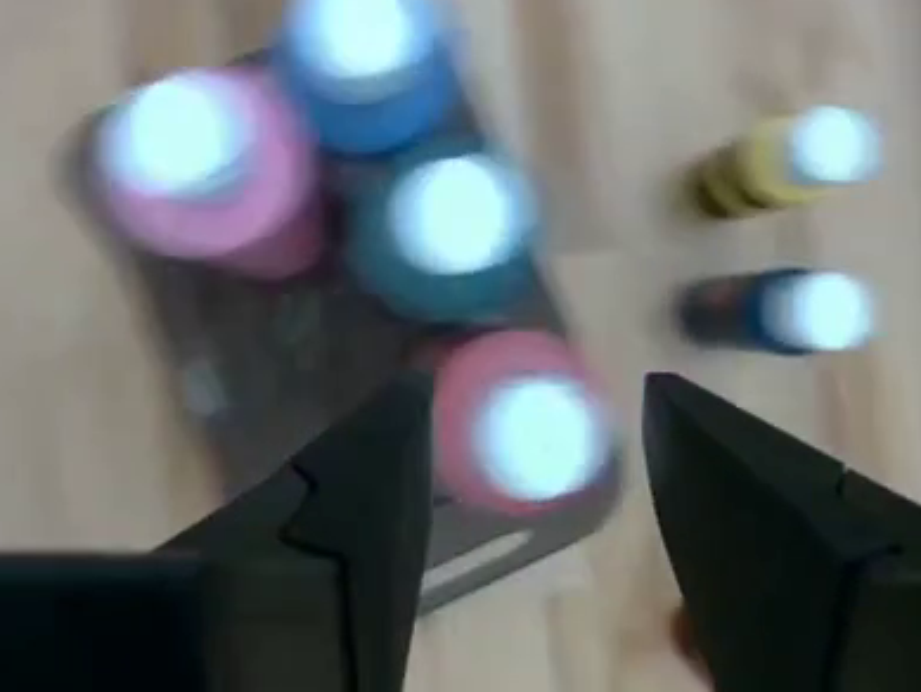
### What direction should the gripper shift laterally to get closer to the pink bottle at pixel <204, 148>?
left

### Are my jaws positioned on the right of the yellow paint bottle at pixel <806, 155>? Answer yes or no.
No

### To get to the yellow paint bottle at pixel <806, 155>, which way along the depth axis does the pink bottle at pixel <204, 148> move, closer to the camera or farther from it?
farther

